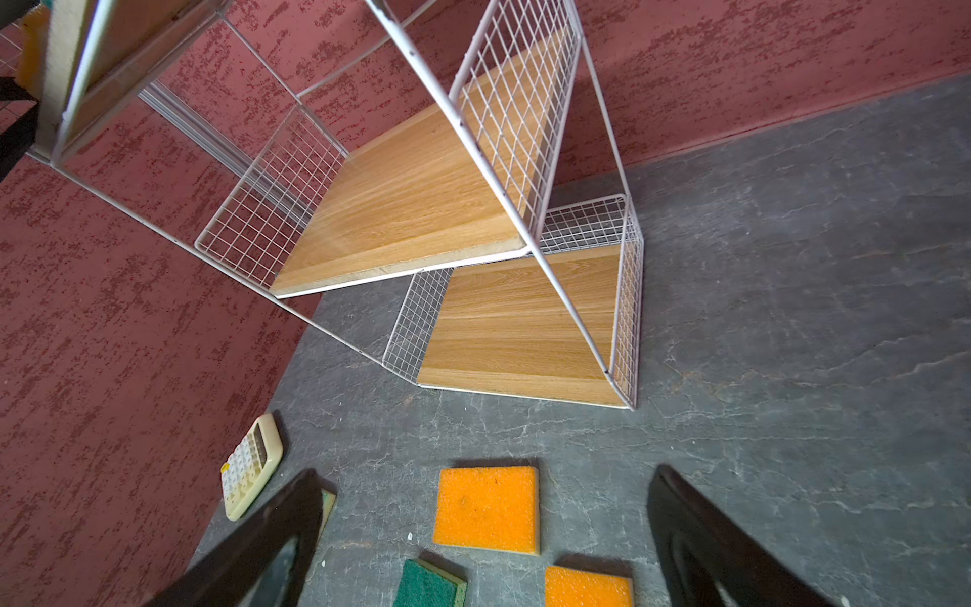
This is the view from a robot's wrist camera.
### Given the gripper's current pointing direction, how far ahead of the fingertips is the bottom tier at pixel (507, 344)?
Estimated 30.7 centimeters.

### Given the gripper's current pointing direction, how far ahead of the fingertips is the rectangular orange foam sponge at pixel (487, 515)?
Estimated 15.2 centimeters.

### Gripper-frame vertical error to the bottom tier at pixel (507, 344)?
The up/down move of the end effector in its own frame that lines it up with the bottom tier at pixel (507, 344) is 16.6 centimeters down.

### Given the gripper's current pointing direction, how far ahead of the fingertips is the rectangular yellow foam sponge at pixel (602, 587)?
Estimated 8.1 centimeters.

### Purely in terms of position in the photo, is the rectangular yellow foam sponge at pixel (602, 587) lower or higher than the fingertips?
The rectangular yellow foam sponge at pixel (602, 587) is lower in the photo.

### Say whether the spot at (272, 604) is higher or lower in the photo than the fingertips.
In the photo, the spot at (272, 604) appears lower than the fingertips.

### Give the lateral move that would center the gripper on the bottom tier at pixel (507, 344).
4.0 centimeters to the right.

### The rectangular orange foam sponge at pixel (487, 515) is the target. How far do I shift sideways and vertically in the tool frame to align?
The sideways and vertical offset from the gripper's axis to the rectangular orange foam sponge at pixel (487, 515) is 1.0 centimeters to the right and 25.3 centimeters down.

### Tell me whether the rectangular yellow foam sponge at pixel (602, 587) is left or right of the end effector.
My answer: right.

